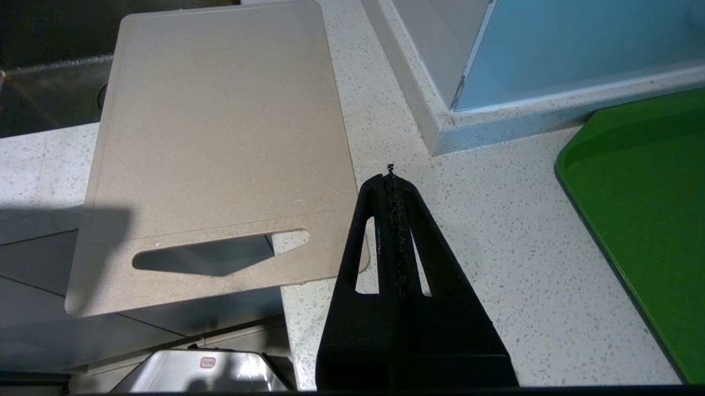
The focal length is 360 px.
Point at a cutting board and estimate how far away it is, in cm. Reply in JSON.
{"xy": [221, 166], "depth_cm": 34.2}
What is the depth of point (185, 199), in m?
0.326
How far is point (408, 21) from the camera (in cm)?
36.4
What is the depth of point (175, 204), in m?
0.324
